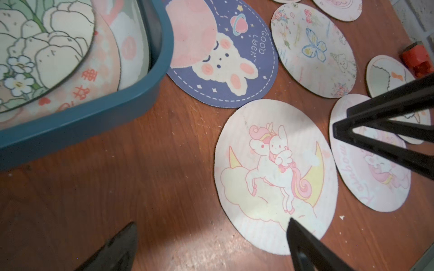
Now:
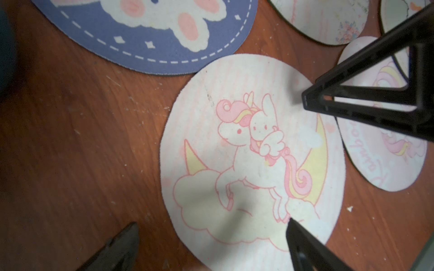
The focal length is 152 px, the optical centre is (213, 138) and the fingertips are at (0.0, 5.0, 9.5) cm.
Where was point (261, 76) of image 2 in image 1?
[278, 114]
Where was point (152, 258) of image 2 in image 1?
[204, 216]
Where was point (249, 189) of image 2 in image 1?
[267, 185]
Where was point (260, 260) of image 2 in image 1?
[272, 236]
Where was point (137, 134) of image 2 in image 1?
[202, 139]
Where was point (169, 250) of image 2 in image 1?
[214, 214]
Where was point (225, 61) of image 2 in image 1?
[256, 102]
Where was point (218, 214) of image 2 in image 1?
[246, 197]
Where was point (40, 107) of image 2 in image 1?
[157, 118]
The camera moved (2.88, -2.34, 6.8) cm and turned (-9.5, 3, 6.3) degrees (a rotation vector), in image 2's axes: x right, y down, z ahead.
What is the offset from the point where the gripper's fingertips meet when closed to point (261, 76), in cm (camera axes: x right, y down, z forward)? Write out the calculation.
In image 1: (278, 114)
Lens distortion: small
With the camera's turn undone = (278, 114) rotated by (9.5, -3, -6.3) degrees = (267, 81)
Disparity in x = 267 - 261 = 6 px, too small to triangulate
Depth by eye ≈ 13.5 cm
Right of the camera ≈ 4.3 cm
Down from the camera ≈ -5.2 cm
From the fingertips = (right, down, depth) - fingertips = (4.3, -5.2, 13.5) - (0.0, 5.0, 9.5) = (4.3, -10.2, 4.0) cm
Is that point where the fingertips would close? no
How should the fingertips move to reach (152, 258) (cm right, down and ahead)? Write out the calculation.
In image 1: (204, 216)
Lens distortion: small
With the camera's turn undone = (204, 216) rotated by (9.5, -3, -6.3) degrees = (204, 188)
Disparity in y = 188 - 258 = -70 px
Pixels from centre = 188 - 138 = 50 px
Depth = (focal length × move down - pixels from centre × move ahead) / disparity = (152 × (-2.34) - 50 × 6.8) / (-70) = (-355.68 - 340) / (-70) = -695.68 / (-70) = 9.9 cm
Right of the camera ≈ -4.0 cm
Down from the camera ≈ 7.3 cm
From the fingertips = (right, down, depth) - fingertips = (-4.0, 7.3, 9.9) - (0.0, 5.0, 9.5) = (-4.0, 2.3, 0.4) cm
Is that point where the fingertips would close? no
